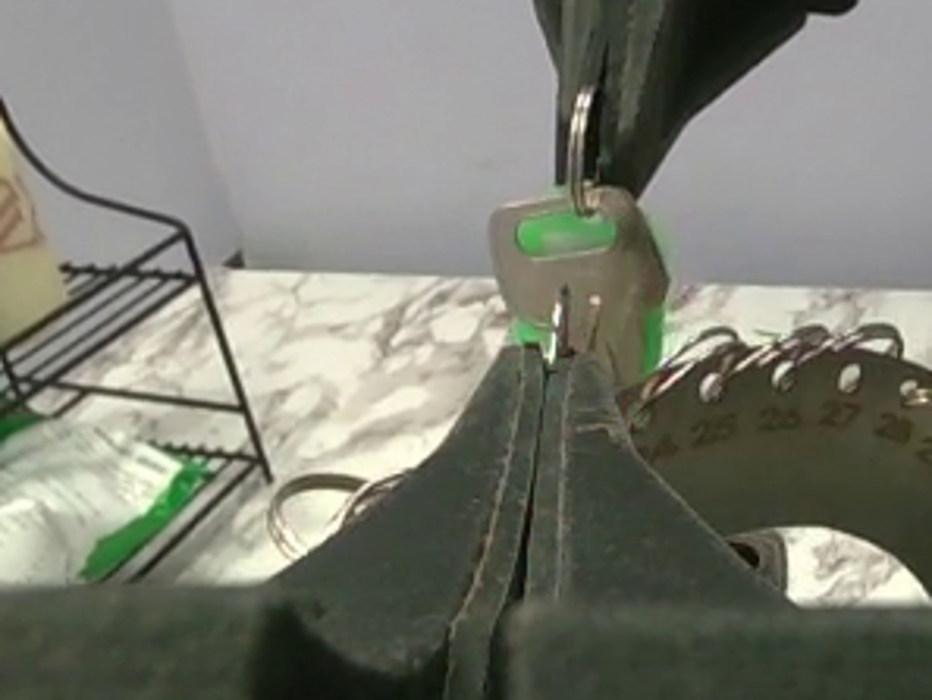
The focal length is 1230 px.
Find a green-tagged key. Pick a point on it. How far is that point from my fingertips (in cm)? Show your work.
Where the fingertips would meet: pixel (551, 377), depth ≈ 14.9 cm
Green-tagged key: pixel (585, 268), depth ≈ 16.6 cm
Forward = object depth - fingertip depth = 16.6 - 14.9 = 1.7 cm
Right of the fingertips ≈ 0.4 cm
Down from the fingertips ≈ -1.3 cm
Distance = sqrt(forward^2 + right^2 + down^2) = sqrt(1.7^2 + 0.4^2 + (-1.3)^2) = 2.2 cm
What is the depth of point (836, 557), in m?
0.598
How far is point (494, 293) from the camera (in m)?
0.923
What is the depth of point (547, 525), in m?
0.091
